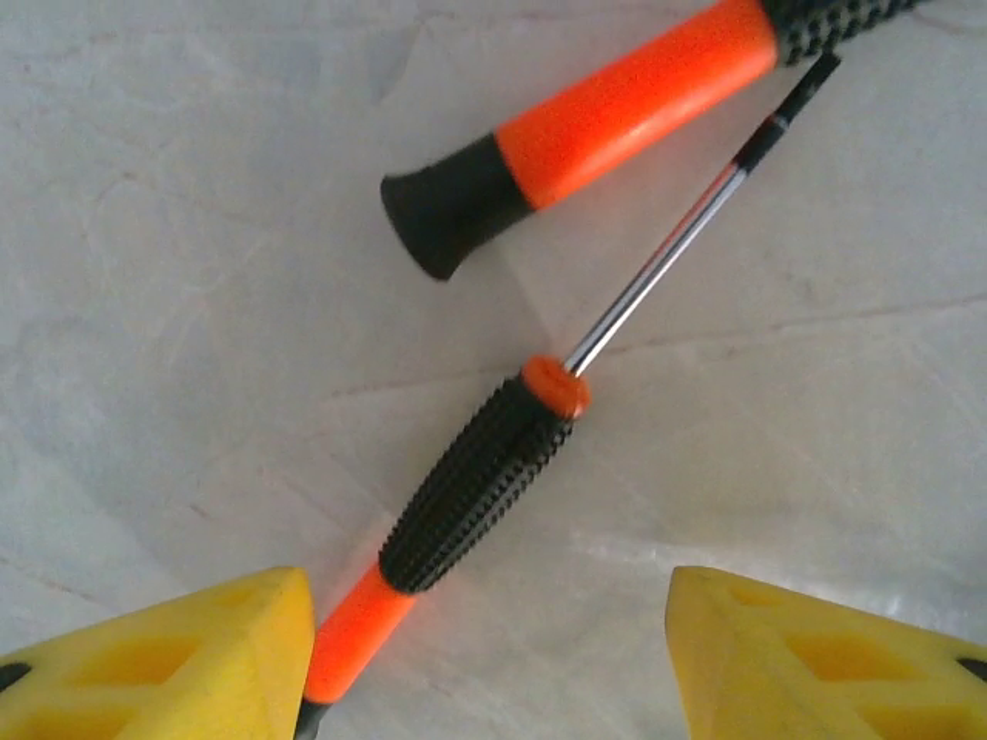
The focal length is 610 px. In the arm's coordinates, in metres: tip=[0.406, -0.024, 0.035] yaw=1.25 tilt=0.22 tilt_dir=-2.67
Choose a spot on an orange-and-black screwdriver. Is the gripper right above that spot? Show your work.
Orange-and-black screwdriver: pixel (471, 494)
Spot straight below the gripper: (502, 544)
Error right in the picture ≈ -0.004 m
Error up in the picture ≈ 0.015 m
Picture right, in the arm's axes = (cos(yaw), sin(yaw)) = (cos(1.25), sin(1.25)) = (0.315, 0.949)
Picture up, in the arm's axes = (-sin(yaw), cos(yaw)) = (-0.949, 0.315)
Move = error right × picture right + error up × picture up = -0.004 × (0.315, 0.949) + 0.015 × (-0.949, 0.315) = (-0.015, 0.001) m
New position = tip + move = (0.406, -0.024) + (-0.015, 0.001) = (0.391, -0.023) m
Length of the move = √((-0.015)² + 0.001²) = 0.015 m
Lined up (within 0.02 m)? 0.015 < 0.02, so yes
